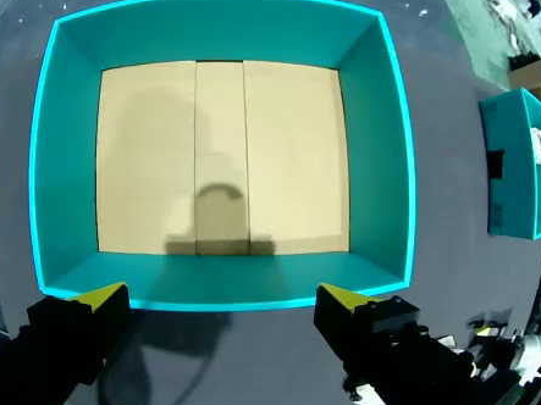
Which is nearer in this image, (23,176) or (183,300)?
(183,300)

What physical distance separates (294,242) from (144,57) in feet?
1.074

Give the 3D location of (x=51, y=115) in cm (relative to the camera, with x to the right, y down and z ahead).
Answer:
(-22.2, -9.1, 18.5)

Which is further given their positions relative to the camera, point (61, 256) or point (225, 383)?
point (225, 383)

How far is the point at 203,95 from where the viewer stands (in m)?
0.316

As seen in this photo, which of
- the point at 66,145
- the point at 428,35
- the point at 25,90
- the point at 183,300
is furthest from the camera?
the point at 428,35

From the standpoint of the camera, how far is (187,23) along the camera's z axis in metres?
0.229

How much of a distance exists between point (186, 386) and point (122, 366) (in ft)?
0.367

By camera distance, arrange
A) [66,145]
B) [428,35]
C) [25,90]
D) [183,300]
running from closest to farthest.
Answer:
[183,300] < [66,145] < [25,90] < [428,35]

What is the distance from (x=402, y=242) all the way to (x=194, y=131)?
0.919ft

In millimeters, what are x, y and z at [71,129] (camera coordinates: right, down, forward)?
(-230, -86, 228)

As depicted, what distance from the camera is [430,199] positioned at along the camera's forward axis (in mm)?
394

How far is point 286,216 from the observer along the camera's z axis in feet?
1.127

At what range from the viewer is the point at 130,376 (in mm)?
317

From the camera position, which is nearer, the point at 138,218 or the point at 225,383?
the point at 138,218

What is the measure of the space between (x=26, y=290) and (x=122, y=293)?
420 millimetres

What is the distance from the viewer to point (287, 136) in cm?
34.0

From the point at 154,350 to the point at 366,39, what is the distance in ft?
1.721

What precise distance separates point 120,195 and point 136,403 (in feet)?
1.266

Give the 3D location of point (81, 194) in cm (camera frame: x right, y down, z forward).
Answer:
(-23.2, -0.9, 25.8)

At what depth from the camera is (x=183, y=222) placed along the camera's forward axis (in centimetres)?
32.0

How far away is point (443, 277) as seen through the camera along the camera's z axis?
1.354ft

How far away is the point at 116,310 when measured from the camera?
3.25 inches
